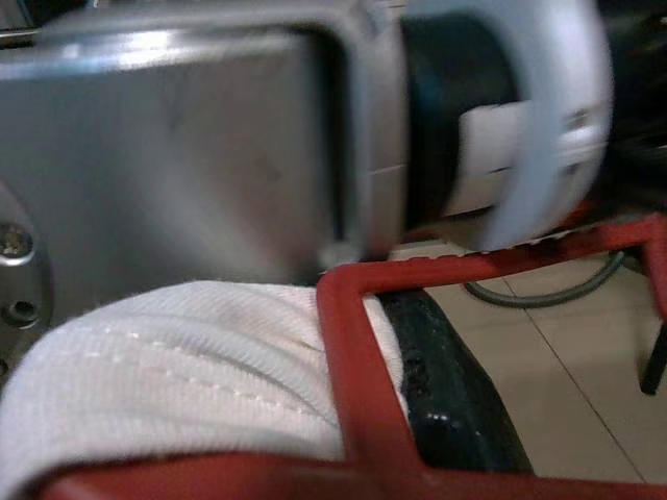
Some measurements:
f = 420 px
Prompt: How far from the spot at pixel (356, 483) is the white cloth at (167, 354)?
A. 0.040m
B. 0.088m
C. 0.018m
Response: A

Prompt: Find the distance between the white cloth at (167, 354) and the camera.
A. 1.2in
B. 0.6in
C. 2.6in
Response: C

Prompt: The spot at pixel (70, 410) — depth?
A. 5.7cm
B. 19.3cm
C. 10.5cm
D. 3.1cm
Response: A

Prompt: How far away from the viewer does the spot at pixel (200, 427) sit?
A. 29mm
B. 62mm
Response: B

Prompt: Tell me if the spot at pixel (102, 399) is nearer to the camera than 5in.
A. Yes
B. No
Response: A

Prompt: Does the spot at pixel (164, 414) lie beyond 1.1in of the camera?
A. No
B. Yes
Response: B

